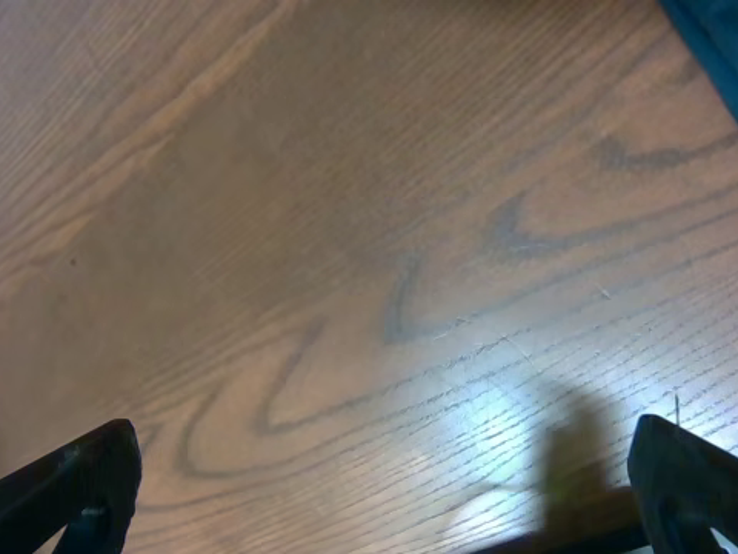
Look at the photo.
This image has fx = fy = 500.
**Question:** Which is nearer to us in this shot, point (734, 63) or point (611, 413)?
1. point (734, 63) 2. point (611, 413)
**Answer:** 1

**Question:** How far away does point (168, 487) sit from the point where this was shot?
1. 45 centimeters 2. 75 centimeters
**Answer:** 1

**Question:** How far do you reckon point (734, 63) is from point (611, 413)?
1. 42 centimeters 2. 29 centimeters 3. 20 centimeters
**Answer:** 3

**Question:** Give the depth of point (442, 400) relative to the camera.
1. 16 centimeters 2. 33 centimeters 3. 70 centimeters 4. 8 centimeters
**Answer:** 2

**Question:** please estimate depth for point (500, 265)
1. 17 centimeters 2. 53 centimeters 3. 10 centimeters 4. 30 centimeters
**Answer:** 4

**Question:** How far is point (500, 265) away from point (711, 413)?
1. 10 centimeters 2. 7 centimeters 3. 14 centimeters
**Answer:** 3

